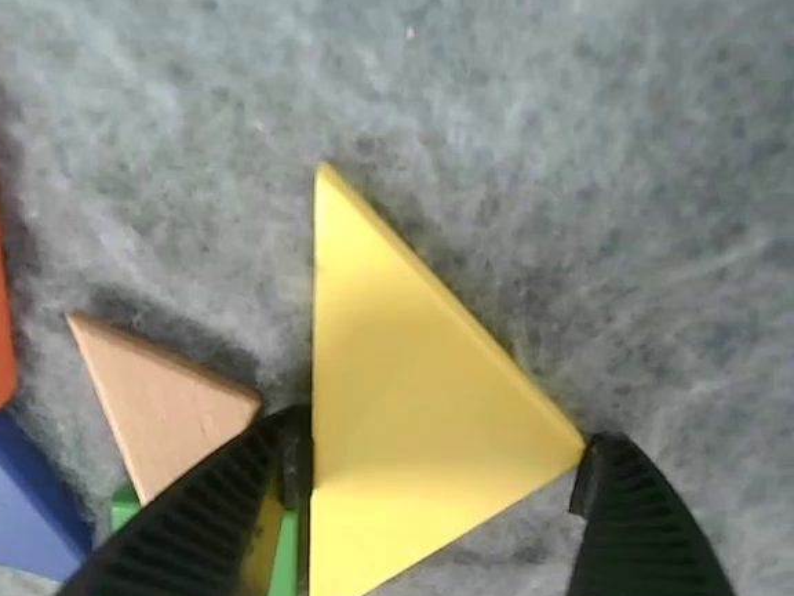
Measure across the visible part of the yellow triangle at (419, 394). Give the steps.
Real size ≈ 4.0 cm
Endpoints: (313, 393), (545, 397)
Size in the image = √((545 - 313)² + (397 - 393)²) = 232 px
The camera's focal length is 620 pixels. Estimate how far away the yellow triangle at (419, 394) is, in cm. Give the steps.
Depth = focal length × real size / size in the image = 620 × 4.0 / 232 = 10.7 cm
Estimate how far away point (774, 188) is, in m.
0.089
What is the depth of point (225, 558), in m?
0.087
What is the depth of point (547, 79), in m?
0.084
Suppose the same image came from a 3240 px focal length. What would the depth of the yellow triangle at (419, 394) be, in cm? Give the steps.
Depth = focal length × real size / size in the image = 3240 × 4.0 / 232 = 55.9 cm
